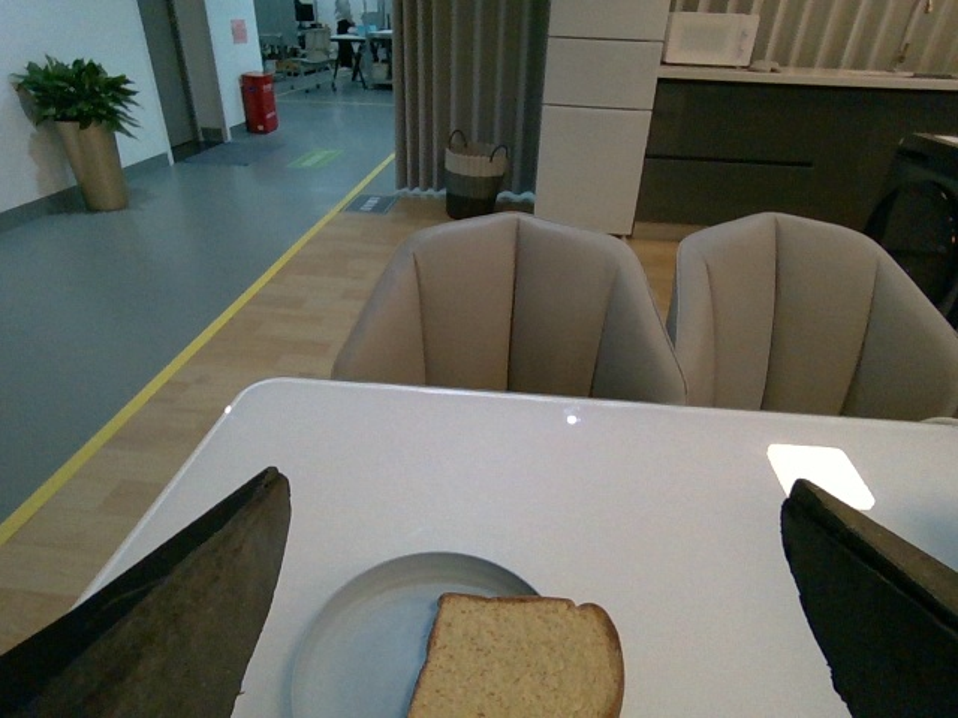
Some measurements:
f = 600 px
Measured from the fingertips in the gripper frame, the plate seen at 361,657 lies 9.5 cm to the left, 33.6 cm down and 19.6 cm forward.
The separation between the fingertips and the bread seen at 527,657 measures 35.8 cm.
